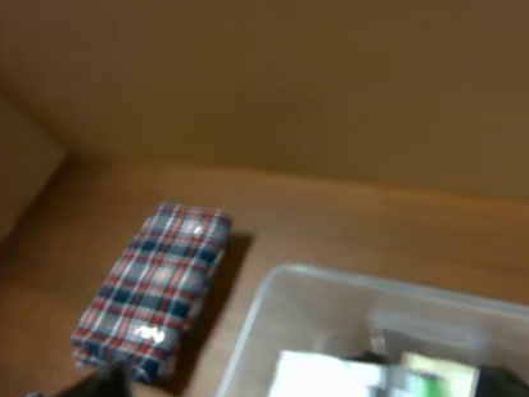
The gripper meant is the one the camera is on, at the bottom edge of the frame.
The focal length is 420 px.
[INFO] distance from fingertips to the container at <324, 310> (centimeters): 32
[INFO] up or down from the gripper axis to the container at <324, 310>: down
